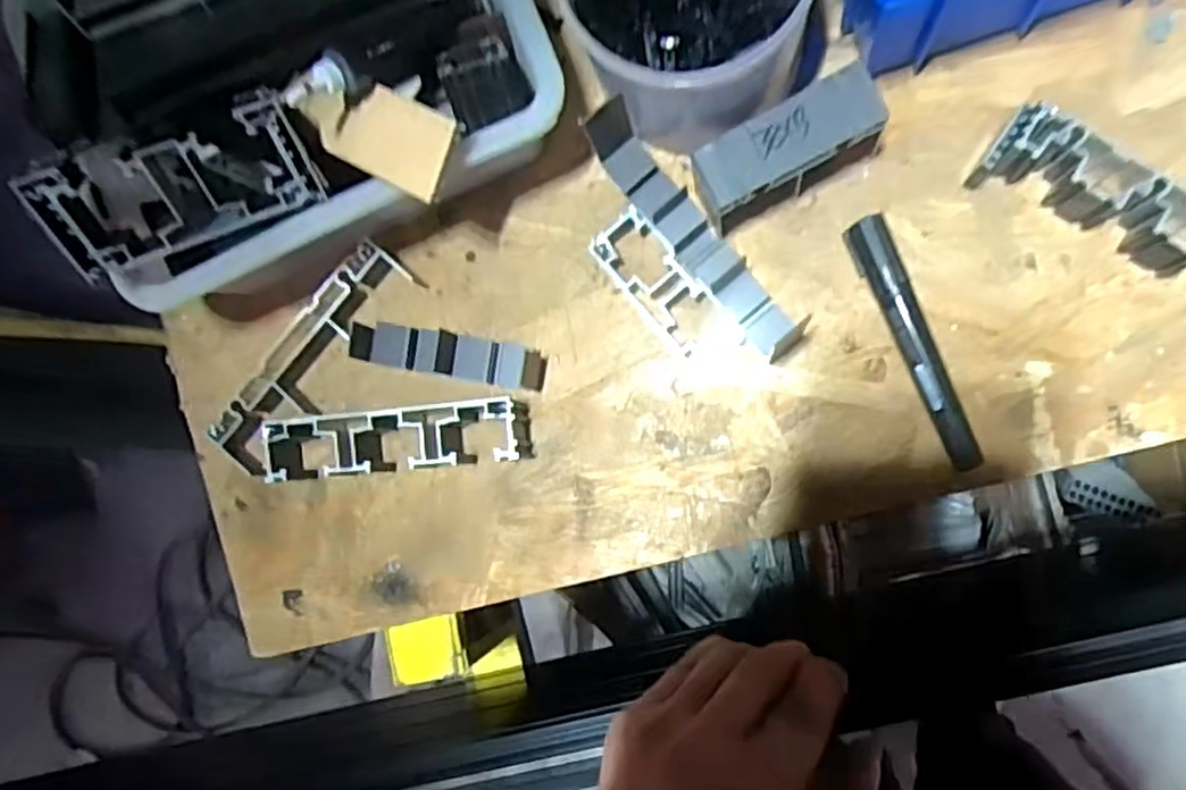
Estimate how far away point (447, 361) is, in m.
0.39
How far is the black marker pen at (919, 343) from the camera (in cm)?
38.8
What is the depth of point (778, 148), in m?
0.36
